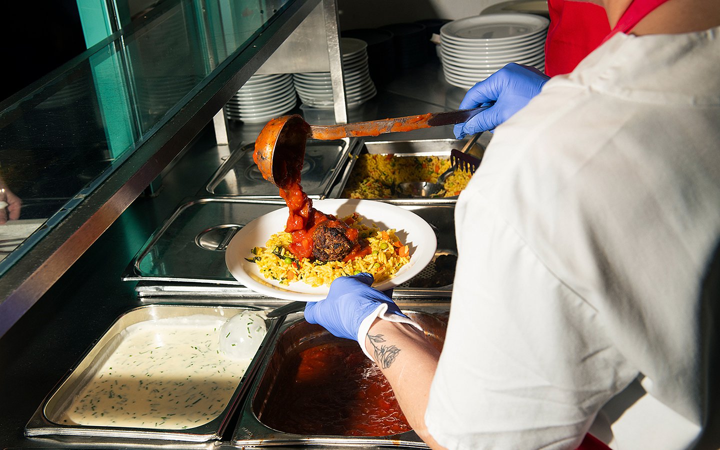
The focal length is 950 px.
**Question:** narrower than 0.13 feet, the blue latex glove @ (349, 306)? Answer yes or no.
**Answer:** No

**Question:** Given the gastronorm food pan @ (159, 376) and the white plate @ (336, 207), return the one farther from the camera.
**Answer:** white plate

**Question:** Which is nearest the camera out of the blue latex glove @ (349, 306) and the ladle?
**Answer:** blue latex glove

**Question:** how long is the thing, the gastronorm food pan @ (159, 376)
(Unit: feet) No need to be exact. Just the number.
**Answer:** 1

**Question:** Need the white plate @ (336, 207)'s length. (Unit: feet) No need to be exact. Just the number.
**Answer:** 1

